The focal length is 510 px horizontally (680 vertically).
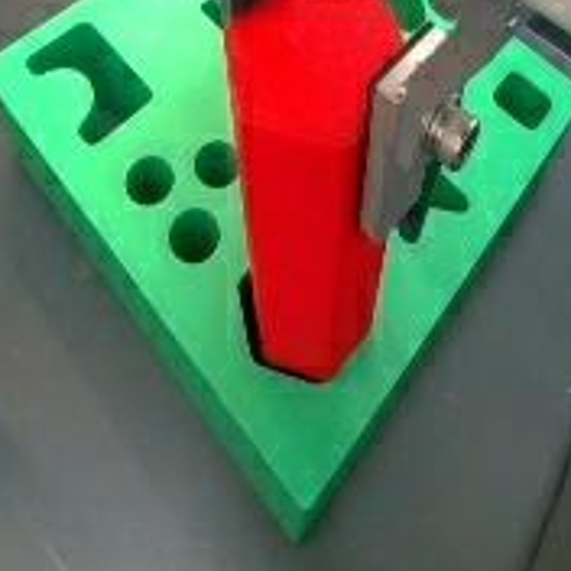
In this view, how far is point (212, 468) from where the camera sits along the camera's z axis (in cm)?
23.3

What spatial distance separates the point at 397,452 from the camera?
9.45 inches

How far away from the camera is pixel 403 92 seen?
4.09 inches

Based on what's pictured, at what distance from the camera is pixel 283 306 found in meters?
0.166

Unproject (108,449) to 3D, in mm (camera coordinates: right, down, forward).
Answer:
(-80, 55, 234)

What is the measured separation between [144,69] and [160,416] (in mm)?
131

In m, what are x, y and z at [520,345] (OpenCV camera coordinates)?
(0.123, 0.023, 0.264)

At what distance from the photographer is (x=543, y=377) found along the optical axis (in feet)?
0.844

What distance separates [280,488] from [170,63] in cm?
16.9

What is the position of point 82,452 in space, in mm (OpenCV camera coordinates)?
(-91, 56, 233)

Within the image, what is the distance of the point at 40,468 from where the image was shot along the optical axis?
0.753 ft

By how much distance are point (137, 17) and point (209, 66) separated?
0.050 metres

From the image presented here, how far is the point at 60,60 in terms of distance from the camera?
0.271 metres

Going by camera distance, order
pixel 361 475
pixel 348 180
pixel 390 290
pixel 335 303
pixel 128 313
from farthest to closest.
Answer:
1. pixel 128 313
2. pixel 361 475
3. pixel 390 290
4. pixel 335 303
5. pixel 348 180

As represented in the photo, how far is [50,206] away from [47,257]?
2.6 centimetres

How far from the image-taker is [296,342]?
177 mm

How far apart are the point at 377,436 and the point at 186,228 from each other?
0.115m

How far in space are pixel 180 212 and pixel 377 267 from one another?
0.096 meters

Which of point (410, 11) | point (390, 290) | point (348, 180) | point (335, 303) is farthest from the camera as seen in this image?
point (410, 11)

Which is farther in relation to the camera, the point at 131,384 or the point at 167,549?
the point at 131,384

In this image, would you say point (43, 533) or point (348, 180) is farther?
point (43, 533)

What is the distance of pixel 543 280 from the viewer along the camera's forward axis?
28.0cm

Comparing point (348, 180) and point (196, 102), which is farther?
point (196, 102)
